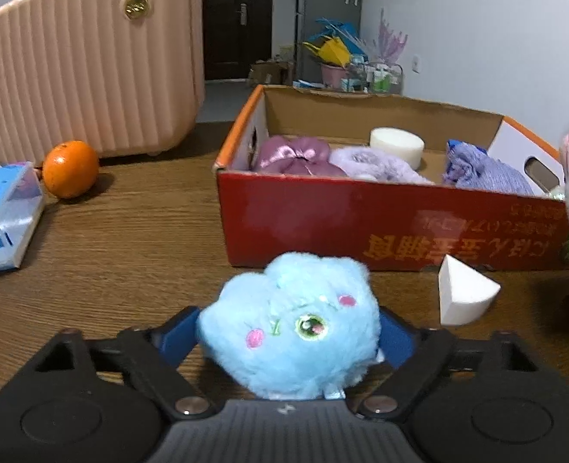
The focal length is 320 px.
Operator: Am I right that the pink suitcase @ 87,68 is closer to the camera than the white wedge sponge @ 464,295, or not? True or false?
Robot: false
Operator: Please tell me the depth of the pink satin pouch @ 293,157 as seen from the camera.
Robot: The depth is 21.7cm.
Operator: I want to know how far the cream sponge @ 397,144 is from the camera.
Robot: Close to 31.5cm.
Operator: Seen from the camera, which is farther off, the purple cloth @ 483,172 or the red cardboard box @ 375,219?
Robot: My answer is the purple cloth.
